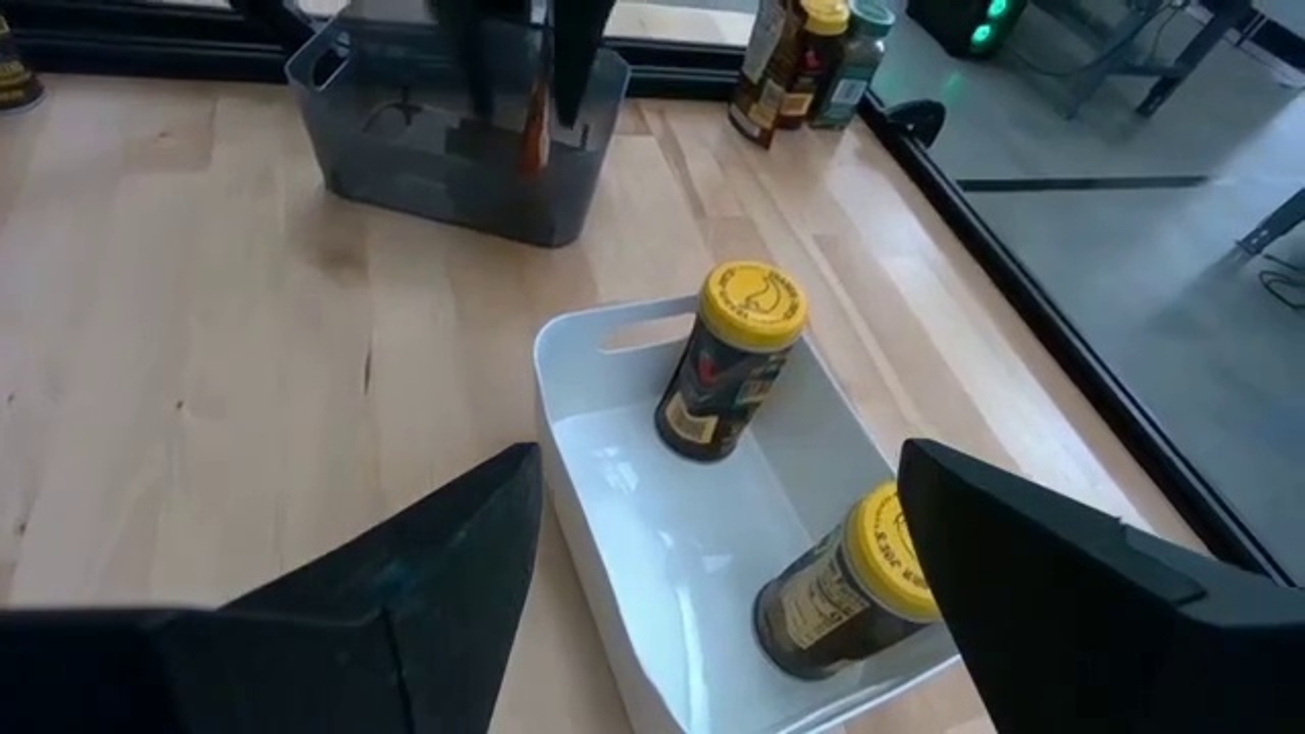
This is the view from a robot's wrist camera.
Please provide the camera-relative position of the jars as an (x, y, z) triple in millimetres, using the convention x right, y down, z forward. 39, -3, 304
Identify the thin orange strip and give its position relative to the camera as x, y, z in millimetres, using the axes x right, y down, z forward. -70, -145, 407
